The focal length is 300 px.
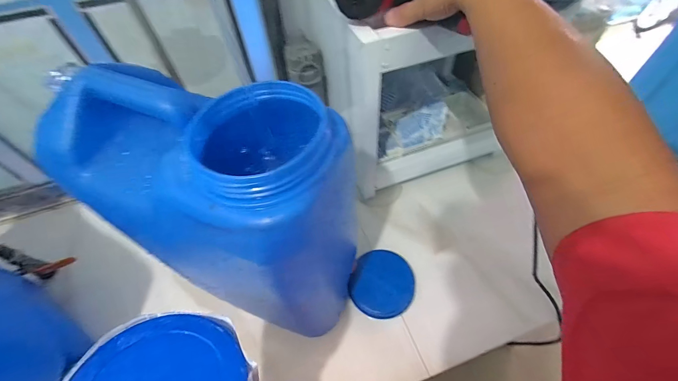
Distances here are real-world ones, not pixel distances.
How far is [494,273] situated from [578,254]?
0.40 m

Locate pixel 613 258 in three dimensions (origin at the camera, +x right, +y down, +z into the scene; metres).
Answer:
(0.171, 0.043, 0.189)

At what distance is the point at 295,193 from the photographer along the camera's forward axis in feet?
0.76

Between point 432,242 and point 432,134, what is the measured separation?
231mm

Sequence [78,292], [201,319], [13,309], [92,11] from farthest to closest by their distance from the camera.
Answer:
[78,292] → [92,11] → [13,309] → [201,319]

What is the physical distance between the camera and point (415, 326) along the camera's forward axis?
0.52 m

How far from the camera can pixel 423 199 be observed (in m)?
0.69

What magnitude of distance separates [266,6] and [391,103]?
33.3 cm

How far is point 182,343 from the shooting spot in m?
0.23

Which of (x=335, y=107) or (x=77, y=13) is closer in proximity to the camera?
(x=77, y=13)

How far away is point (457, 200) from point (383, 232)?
0.629ft

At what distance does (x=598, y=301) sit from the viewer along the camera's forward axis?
0.636ft

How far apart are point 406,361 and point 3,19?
0.84m

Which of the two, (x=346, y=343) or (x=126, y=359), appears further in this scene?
(x=346, y=343)

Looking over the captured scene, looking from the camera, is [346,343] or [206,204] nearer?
[206,204]

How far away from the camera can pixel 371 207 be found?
66.3cm

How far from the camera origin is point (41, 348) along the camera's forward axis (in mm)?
456

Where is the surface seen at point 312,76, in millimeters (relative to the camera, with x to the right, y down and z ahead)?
(-53, -232, 617)

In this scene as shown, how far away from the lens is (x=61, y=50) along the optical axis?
1.668ft

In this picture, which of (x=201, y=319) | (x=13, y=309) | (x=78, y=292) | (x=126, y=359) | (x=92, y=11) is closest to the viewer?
(x=126, y=359)

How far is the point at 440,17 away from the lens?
1.167 ft

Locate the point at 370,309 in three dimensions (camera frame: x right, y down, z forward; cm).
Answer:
(5.7, 21.1, 53.8)

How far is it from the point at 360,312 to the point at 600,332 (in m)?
0.40
